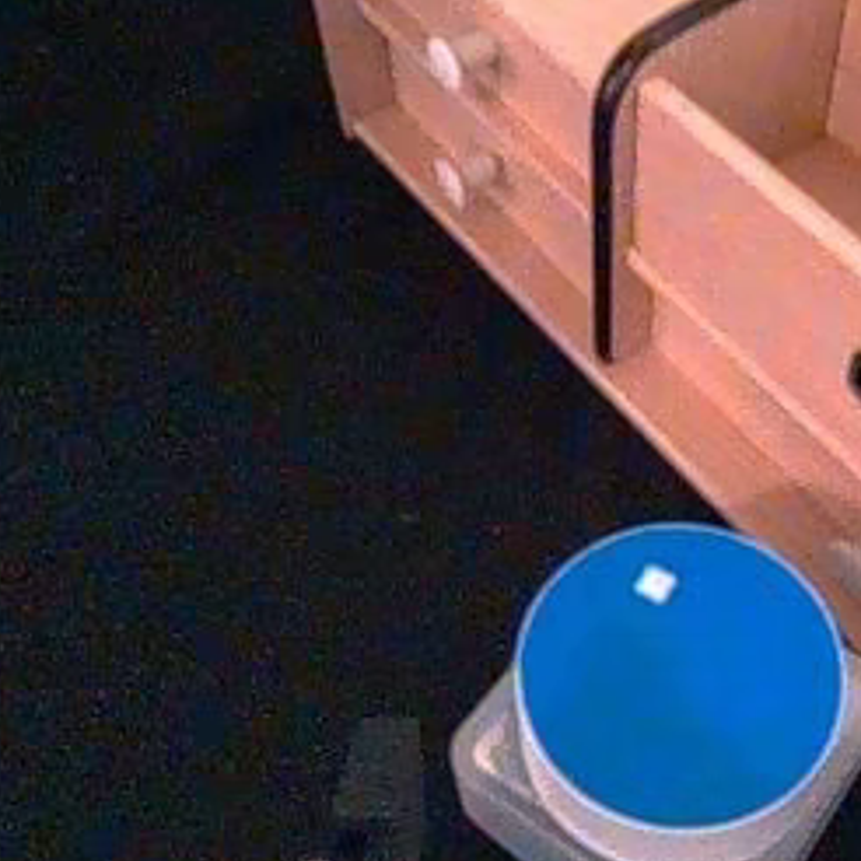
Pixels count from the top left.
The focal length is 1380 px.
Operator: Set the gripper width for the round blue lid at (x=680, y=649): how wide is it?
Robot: 0.052 m
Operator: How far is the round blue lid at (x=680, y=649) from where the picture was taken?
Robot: 0.225 m
